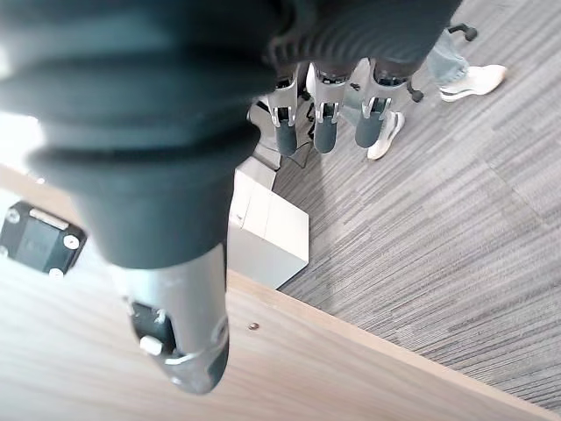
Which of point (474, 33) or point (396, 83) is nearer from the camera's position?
point (396, 83)

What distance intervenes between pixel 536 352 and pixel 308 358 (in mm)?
824

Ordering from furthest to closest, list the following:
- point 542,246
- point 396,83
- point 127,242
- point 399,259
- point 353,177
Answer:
1. point 353,177
2. point 399,259
3. point 542,246
4. point 396,83
5. point 127,242

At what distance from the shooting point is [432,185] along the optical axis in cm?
112.8

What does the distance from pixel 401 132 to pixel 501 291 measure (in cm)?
86.3

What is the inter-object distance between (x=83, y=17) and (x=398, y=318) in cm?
117.4

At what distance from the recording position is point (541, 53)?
974 mm

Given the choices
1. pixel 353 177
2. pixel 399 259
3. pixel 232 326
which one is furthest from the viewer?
pixel 353 177

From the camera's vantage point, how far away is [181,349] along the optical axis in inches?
3.19

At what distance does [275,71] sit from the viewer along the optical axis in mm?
63

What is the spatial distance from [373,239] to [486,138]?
0.557m

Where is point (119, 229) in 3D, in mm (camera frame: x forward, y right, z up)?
(61, -32, -1)

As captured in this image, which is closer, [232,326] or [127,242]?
[127,242]

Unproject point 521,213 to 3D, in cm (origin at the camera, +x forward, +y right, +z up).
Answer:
(84.6, 78.2, 3.2)

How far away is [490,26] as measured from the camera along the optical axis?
3.919ft

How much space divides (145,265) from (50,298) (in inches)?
8.01

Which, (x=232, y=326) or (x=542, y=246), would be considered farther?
(x=542, y=246)

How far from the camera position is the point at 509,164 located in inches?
36.55

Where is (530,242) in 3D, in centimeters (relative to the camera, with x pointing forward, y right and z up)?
(80.3, 76.8, -5.4)

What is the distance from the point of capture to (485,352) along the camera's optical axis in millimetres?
789

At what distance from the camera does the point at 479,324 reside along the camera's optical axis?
2.716 feet

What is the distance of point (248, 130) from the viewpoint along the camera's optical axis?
0.210 feet

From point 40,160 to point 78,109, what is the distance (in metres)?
0.014
